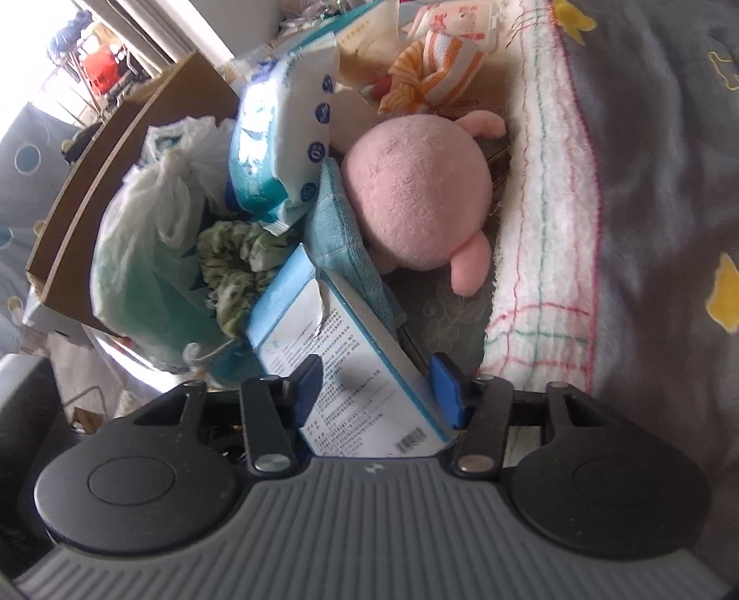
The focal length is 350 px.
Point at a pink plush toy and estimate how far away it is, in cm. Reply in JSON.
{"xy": [416, 176], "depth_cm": 17.2}
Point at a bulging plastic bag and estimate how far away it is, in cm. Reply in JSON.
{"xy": [150, 290], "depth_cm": 24.4}
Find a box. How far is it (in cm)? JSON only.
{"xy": [375, 407], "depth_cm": 18.0}
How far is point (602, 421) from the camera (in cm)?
6.7
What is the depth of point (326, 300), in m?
0.207
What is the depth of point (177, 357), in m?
0.279
